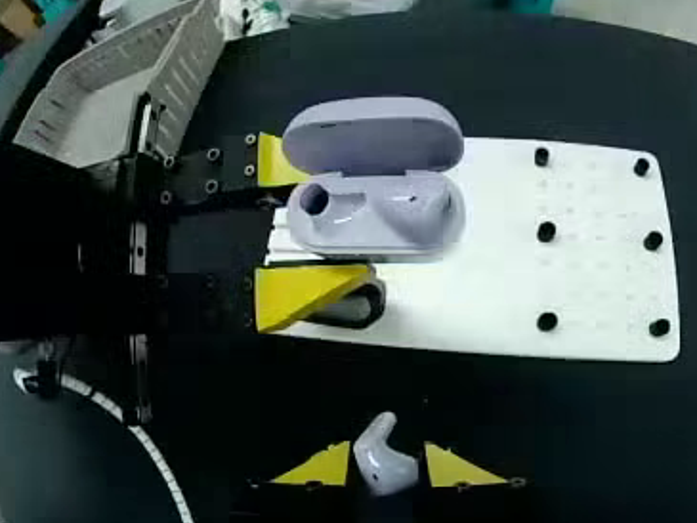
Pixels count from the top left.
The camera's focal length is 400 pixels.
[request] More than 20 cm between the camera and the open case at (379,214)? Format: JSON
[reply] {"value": false}
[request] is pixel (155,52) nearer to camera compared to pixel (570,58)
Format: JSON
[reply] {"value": false}
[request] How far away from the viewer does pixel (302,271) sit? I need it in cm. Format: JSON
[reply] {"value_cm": 12.0}
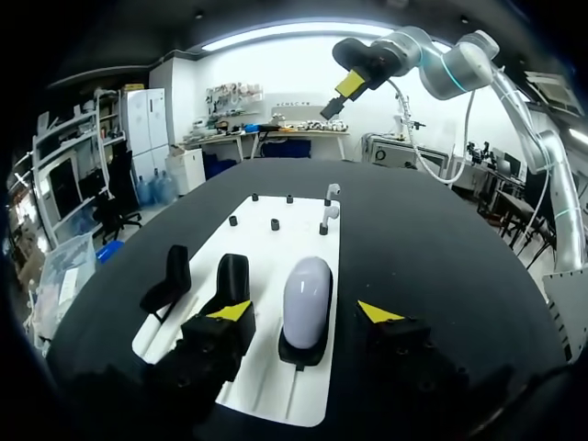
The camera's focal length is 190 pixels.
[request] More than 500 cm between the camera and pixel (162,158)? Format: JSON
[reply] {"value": false}
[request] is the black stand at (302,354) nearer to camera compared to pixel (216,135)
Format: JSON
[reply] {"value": true}
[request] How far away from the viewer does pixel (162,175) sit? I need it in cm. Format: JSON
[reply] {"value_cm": 205.3}
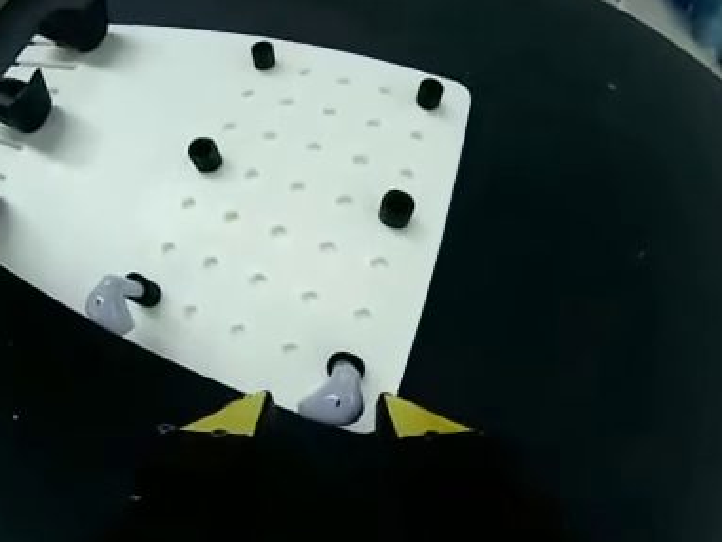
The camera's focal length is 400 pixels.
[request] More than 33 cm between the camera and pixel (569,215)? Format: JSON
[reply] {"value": false}
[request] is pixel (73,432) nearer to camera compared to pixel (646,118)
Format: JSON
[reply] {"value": true}
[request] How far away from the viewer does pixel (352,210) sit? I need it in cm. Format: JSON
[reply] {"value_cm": 15.4}
